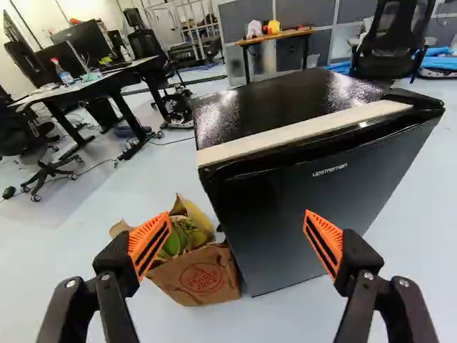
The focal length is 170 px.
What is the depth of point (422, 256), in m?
0.792
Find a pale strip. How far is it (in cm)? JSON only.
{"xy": [307, 133], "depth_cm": 30.4}
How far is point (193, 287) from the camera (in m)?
0.743
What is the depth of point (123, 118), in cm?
310.0
